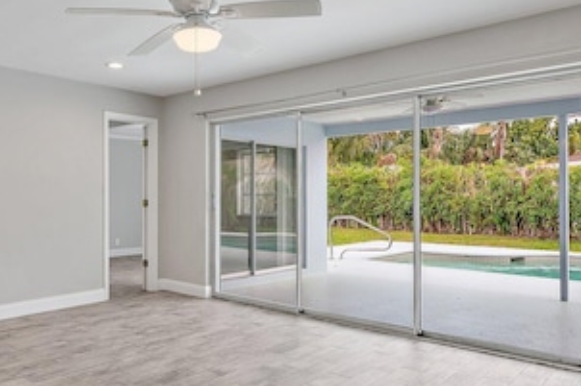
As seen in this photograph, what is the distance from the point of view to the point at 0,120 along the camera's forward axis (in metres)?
4.70

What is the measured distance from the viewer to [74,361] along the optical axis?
351 centimetres

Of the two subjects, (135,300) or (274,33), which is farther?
(135,300)

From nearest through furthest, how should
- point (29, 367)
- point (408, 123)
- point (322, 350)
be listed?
point (29, 367)
point (322, 350)
point (408, 123)

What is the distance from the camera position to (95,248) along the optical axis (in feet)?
18.1

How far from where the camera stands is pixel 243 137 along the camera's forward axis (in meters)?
6.48

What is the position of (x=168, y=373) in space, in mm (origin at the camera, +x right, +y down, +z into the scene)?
(-859, 1254, 3339)

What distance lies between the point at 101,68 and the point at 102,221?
70.9 inches

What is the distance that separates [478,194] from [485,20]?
14.2 ft

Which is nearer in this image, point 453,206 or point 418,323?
point 418,323

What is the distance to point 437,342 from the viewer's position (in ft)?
13.9

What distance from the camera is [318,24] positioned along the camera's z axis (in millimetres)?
3792

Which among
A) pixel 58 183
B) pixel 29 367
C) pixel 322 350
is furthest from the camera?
pixel 58 183

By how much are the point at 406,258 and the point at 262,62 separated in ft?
18.3

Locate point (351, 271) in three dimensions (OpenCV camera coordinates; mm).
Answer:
(898, 1239, 7881)

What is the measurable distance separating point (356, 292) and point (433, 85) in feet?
9.66

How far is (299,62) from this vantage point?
16.1ft

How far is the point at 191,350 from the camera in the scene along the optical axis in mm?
3862

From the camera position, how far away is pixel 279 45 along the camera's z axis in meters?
4.27

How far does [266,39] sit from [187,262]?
3121mm

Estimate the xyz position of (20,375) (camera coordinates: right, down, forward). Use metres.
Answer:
(-1.86, 1.26, 3.20)

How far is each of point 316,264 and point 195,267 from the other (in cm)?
224

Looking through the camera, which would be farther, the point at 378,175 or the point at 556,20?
the point at 378,175
